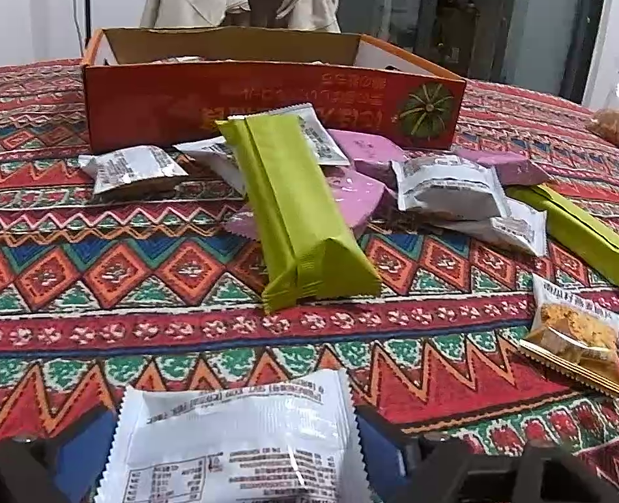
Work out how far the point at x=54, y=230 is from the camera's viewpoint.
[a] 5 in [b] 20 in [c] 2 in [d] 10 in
d
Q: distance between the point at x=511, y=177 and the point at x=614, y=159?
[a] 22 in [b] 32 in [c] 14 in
c
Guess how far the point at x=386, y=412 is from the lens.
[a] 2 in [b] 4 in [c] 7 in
c
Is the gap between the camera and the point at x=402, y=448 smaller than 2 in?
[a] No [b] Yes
a
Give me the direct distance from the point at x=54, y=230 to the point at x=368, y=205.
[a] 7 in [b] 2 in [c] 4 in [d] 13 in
a
